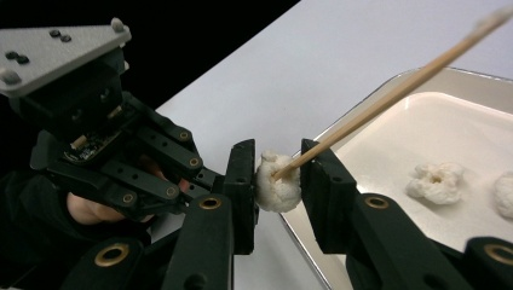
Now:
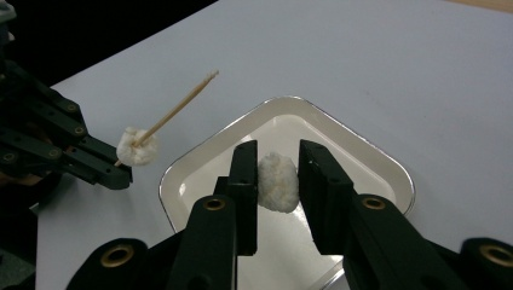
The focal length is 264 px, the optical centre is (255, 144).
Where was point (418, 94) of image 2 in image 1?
out of view
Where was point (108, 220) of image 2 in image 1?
hidden
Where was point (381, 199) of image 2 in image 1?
on the gripper
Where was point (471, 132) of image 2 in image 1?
out of view
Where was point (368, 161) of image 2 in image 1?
out of view
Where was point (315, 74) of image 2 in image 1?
[446, 42]
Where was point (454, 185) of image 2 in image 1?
out of view
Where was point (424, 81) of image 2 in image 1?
out of view
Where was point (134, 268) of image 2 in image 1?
on the gripper
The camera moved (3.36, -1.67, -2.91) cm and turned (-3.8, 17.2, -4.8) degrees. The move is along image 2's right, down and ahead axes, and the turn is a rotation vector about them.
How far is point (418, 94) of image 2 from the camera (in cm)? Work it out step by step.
Match in image 1: out of view, so can't triangulate
Depth by eye ≈ 23.0 cm
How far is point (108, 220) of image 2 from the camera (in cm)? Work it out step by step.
Match in image 1: hidden, so can't triangulate
Depth by eye ≈ 23.1 cm
